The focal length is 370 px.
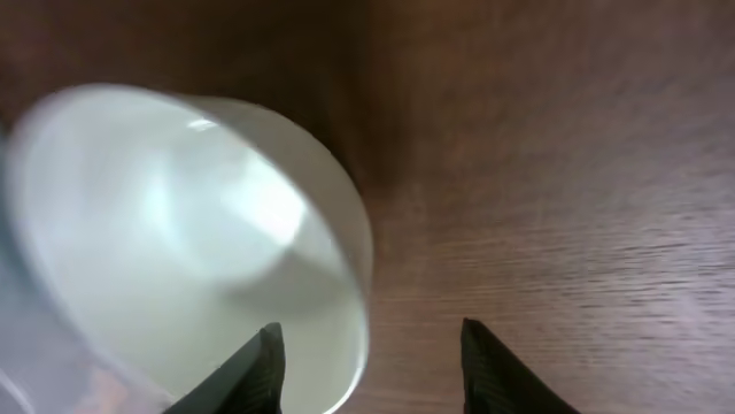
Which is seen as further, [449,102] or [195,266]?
[195,266]

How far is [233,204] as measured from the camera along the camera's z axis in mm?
146

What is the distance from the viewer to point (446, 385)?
0.161m

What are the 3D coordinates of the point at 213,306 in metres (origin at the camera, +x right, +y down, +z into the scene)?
(-0.067, 0.044, 0.164)

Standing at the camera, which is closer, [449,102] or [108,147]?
[449,102]

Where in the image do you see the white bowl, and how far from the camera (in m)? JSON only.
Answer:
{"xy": [183, 230], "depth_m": 0.157}

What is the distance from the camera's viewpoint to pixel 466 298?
0.139 metres

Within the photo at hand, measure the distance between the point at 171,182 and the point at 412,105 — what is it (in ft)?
0.327

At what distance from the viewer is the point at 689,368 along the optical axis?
0.125 metres

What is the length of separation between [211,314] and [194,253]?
0.028 metres

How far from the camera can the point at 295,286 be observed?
0.505 ft

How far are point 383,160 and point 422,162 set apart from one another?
1.3 cm

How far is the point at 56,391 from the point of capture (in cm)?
27.8

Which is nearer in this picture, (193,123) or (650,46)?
(650,46)

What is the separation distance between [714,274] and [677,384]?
0.047 meters

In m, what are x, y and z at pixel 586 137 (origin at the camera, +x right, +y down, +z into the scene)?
(0.063, -0.019, 0.104)

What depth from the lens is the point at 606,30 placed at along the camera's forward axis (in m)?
0.092

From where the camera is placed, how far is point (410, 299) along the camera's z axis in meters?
0.146
